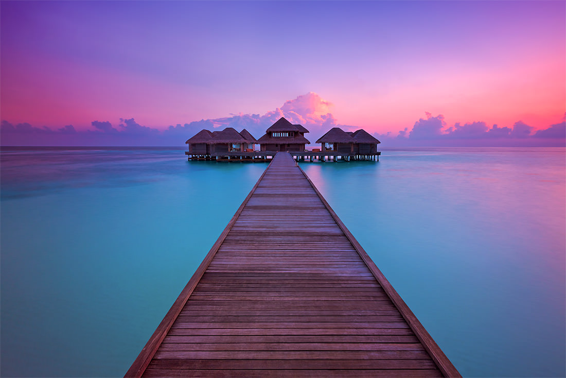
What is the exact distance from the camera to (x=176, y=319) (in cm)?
259

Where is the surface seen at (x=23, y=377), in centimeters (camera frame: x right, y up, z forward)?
(-383, -279, 393)

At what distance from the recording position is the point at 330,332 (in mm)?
2445

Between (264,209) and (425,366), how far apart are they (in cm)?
481

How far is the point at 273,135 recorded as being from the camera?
36.0 meters

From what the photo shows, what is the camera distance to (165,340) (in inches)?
91.8

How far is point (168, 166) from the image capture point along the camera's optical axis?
34.8 m

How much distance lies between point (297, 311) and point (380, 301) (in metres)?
0.94

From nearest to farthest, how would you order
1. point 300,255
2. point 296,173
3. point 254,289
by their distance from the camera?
point 254,289
point 300,255
point 296,173

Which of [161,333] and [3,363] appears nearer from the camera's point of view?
[161,333]

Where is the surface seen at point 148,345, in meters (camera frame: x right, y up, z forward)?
(-1.12, -1.30, 2.21)

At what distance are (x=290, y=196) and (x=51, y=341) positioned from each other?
5.87m

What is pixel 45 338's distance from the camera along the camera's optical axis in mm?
4562

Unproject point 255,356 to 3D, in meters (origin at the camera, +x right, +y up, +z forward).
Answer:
(-0.22, -1.37, 2.17)

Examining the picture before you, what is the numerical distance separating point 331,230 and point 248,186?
14.8 metres

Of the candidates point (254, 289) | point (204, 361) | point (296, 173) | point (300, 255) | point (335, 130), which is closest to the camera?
point (204, 361)

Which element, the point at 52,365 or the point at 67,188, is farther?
the point at 67,188

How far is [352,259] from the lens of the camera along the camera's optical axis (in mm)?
3918

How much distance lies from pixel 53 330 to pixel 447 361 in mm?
6096

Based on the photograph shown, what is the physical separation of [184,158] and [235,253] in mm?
52791

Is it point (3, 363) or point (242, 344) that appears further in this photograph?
point (3, 363)

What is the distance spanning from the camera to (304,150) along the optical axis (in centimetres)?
3712

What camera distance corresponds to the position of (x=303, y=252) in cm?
416
